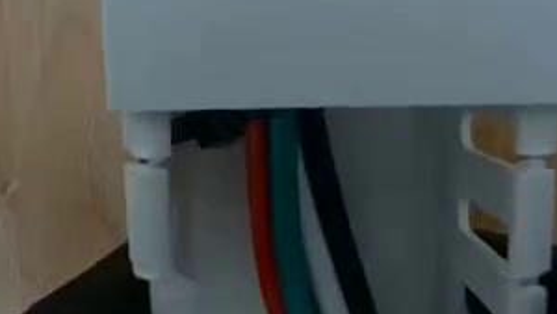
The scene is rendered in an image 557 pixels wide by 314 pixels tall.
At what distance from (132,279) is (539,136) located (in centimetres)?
5.6

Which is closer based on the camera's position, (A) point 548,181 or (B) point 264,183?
(A) point 548,181

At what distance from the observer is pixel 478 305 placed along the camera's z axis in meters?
0.097

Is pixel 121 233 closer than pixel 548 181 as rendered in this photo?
No

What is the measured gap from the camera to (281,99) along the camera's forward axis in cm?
7.1

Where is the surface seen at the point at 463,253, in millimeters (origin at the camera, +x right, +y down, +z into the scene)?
(30, 16, 99)

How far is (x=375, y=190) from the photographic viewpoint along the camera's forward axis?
0.109 m

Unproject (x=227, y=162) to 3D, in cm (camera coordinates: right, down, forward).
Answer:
(-0.9, 0.1, 11.0)

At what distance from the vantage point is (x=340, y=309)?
0.107 m

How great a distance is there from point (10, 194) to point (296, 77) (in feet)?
0.234

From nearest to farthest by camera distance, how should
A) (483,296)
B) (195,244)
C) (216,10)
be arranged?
(216,10), (483,296), (195,244)

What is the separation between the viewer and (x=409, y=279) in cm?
11.1

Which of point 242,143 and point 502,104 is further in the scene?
point 242,143

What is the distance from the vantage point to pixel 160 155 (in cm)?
7.7

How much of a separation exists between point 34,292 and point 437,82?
8.9cm

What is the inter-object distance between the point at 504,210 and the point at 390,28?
1.27 inches

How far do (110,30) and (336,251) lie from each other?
0.056 m

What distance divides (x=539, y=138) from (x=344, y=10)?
31mm

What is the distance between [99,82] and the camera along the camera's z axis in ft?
0.365

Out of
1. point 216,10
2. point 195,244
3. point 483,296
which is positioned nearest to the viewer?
point 216,10

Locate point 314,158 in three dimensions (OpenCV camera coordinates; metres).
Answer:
(0.006, 0.000, 0.103)

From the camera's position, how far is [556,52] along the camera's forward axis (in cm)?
7.1

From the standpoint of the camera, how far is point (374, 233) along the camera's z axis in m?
0.110
